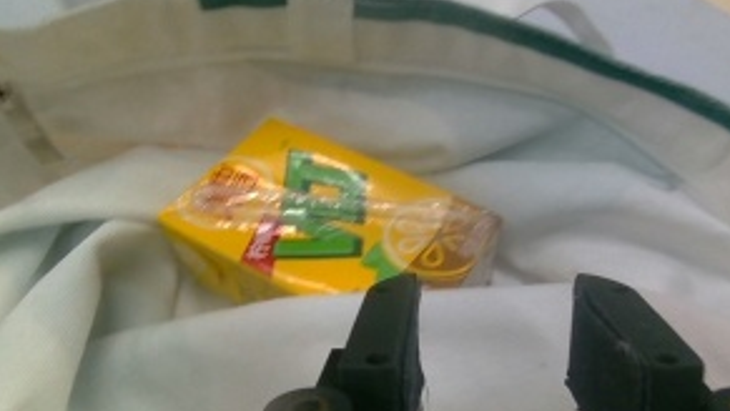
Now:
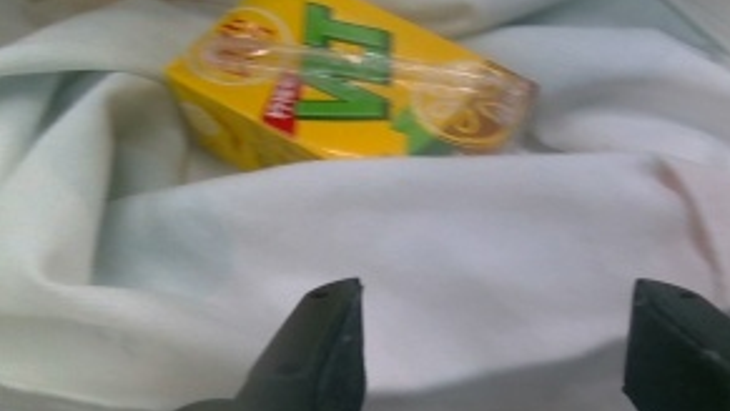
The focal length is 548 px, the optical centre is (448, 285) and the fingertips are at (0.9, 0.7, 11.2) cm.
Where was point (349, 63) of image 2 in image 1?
[325, 204]
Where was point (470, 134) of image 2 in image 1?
[436, 267]
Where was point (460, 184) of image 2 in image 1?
[423, 317]
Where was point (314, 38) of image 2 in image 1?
[295, 182]
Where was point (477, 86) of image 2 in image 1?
[444, 221]
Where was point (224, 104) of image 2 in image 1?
[210, 246]
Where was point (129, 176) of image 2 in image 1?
[119, 316]
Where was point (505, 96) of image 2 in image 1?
[469, 229]
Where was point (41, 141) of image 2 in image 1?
[31, 290]
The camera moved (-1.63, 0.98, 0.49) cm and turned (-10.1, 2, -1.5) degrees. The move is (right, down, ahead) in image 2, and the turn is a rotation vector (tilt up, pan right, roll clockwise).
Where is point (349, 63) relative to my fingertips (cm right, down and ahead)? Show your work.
Match in image 1: (325, 204)
Lens distortion: small
With the camera's turn undone = (325, 204) rotated by (10.1, -2, 1.5) degrees = (302, 97)
Shift in x = 302 - 349 = -47 px
Pixels from centre = 302 - 448 = -146 px
Depth = (focal length * move right - pixels from centre * move ahead) / shift = (548 * (-1.63) - (-146) * 0.49) / (-47) = (-893.24 - (-71.54)) / (-47) = -821.7 / (-47) = 17.5 cm
Right of the camera = (x - centre x) * depth / focal length = (349 - 448) * 17.5 / 548 = -3.2 cm
Down from the camera = (y - centre y) * depth / focal length = (63 - 285) * 17.5 / 548 = -7.1 cm
Offset = (right, down, depth) - fingertips = (-3.2, -7.1, 17.5) - (0.9, 0.7, 11.2) = (-4.1, -7.8, 6.3) cm
Between the fingers? no
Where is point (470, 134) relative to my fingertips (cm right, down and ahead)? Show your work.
Match in image 1: (436, 267)
Lens distortion: small
With the camera's turn undone = (436, 267) rotated by (10.1, -2, 1.5) degrees = (418, 168)
Shift in x = 418 - 470 = -52 px
Pixels from centre = 418 - 448 = -30 px
Depth = (focal length * move right - pixels from centre * move ahead) / shift = (548 * (-1.63) - (-30) * 0.49) / (-52) = (-893.24 - (-14.7)) / (-52) = -878.54 / (-52) = 16.9 cm
Right of the camera = (x - centre x) * depth / focal length = (470 - 448) * 16.9 / 548 = 0.7 cm
Down from the camera = (y - centre y) * depth / focal length = (134 - 285) * 16.9 / 548 = -4.7 cm
Offset = (right, down, depth) - fingertips = (0.7, -4.7, 16.9) - (0.9, 0.7, 11.2) = (-0.2, -5.4, 5.7) cm
Between the fingers? no
